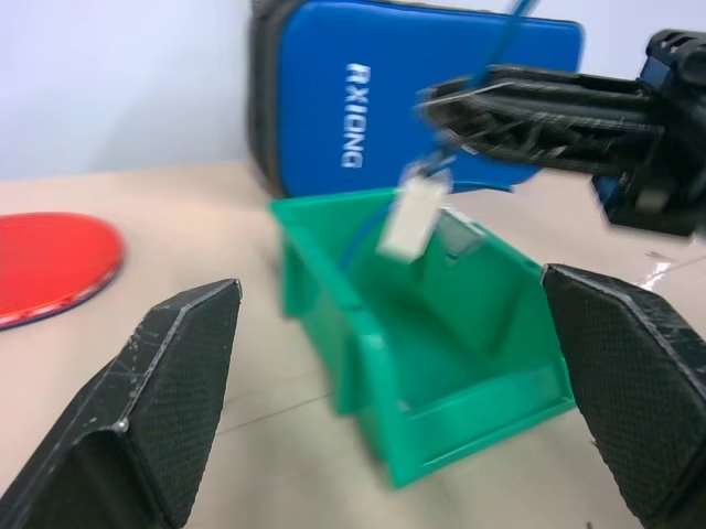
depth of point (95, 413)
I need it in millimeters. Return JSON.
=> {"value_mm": 57}
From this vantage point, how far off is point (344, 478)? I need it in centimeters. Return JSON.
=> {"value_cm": 21.0}
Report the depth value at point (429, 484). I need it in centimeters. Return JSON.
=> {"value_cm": 20.8}
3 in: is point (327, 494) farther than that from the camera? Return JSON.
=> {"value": true}
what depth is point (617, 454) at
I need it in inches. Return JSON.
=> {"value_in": 2.8}
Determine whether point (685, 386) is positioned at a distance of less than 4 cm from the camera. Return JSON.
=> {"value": false}
